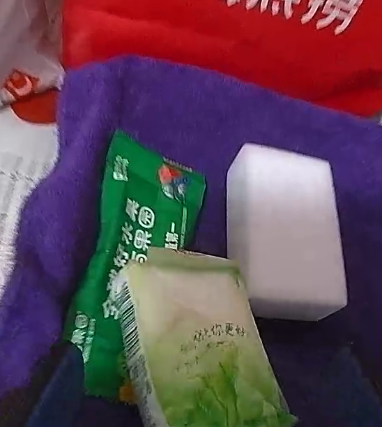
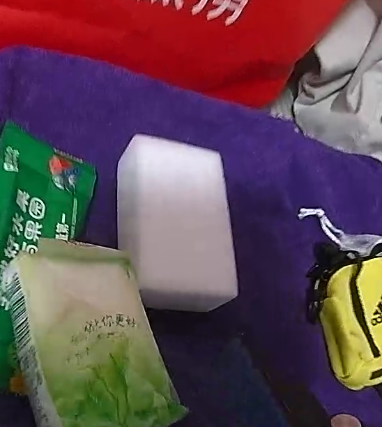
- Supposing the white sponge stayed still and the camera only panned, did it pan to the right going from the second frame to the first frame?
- no
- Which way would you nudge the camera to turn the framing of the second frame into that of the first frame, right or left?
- left
